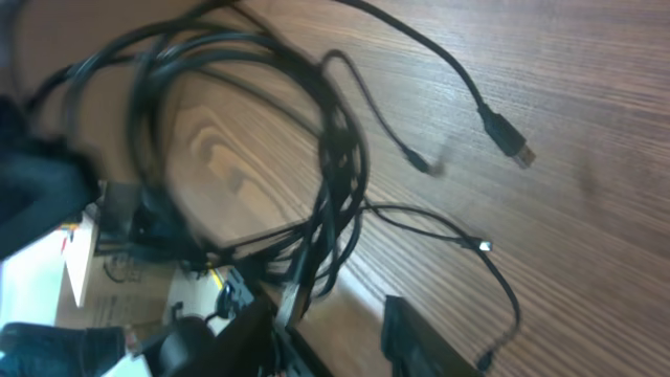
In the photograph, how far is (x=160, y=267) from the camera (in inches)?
99.34

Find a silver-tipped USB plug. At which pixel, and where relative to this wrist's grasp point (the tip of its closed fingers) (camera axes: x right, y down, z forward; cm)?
[509,138], offset (14.3, -7.4, 17.6)

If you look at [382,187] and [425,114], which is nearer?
[425,114]

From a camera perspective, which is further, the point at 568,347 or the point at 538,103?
the point at 538,103

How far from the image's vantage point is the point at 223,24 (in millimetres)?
629

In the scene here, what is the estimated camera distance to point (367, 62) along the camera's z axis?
37.9cm

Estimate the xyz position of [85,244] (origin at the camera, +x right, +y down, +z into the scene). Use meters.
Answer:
(-1.298, 0.300, 1.773)

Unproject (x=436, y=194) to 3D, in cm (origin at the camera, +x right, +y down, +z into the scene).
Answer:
(9.6, 0.6, 31.2)

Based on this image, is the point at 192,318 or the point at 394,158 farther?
the point at 192,318

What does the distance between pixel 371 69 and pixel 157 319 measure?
292.3 centimetres

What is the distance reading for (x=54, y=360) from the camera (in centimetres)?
181.9

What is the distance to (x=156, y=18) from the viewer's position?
665mm

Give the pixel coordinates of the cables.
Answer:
(335, 179)

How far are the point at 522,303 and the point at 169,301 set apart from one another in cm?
287.7

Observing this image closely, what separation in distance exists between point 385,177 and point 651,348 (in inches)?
9.03

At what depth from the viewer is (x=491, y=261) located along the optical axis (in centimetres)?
27.4

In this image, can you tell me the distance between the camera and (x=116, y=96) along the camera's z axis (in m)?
0.678

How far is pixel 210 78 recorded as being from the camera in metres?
0.650

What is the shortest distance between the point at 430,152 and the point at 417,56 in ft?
0.326
